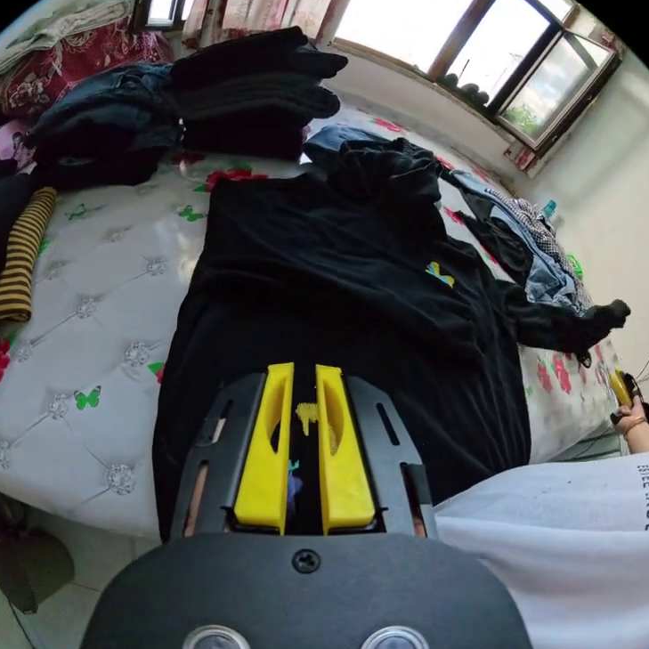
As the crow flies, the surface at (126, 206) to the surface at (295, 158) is 383 millimeters.
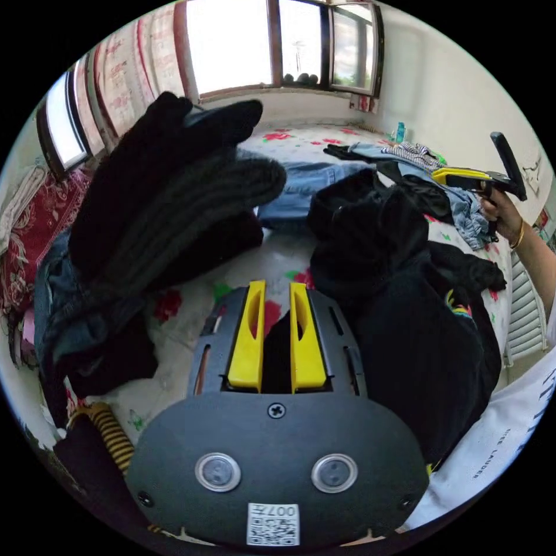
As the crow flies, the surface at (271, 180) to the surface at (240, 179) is 46 millimeters.
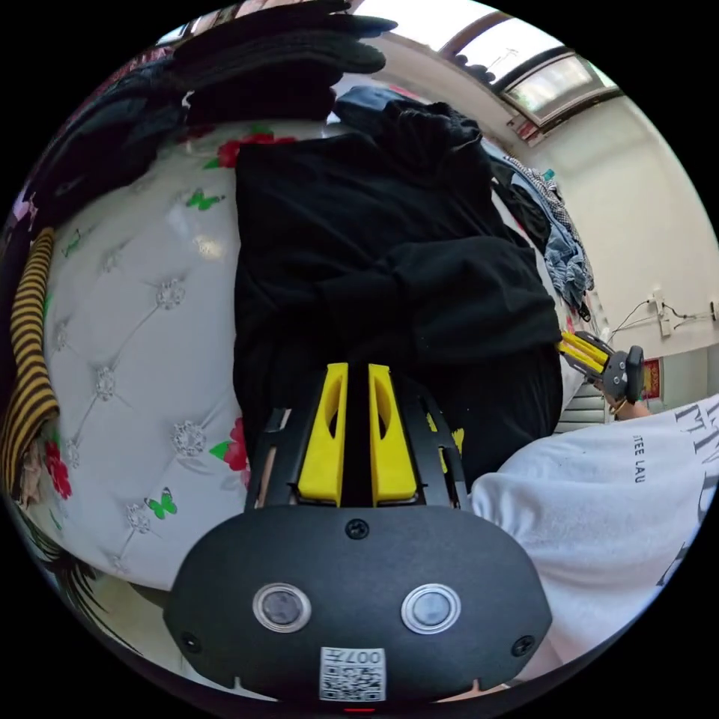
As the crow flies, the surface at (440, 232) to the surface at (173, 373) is 337 millimeters.
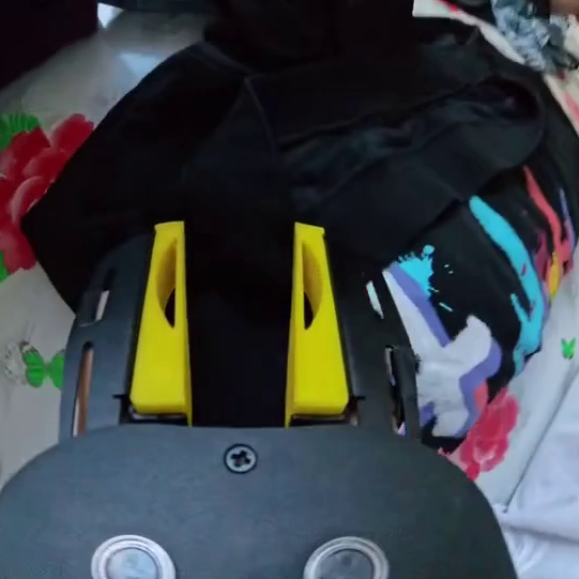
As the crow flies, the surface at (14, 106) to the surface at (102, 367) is 284 millimeters.
